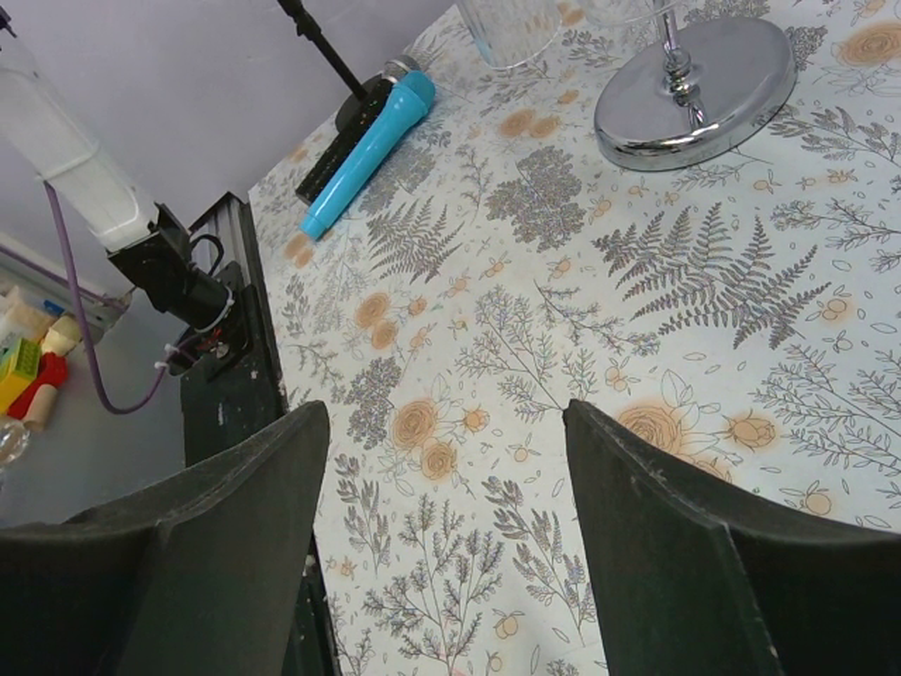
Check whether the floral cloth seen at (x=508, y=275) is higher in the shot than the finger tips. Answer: yes
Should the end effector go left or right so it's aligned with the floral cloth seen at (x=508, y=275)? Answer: right
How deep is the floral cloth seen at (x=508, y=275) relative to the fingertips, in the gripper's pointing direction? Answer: roughly 0.247 m
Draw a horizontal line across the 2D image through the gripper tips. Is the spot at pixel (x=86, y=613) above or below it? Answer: below
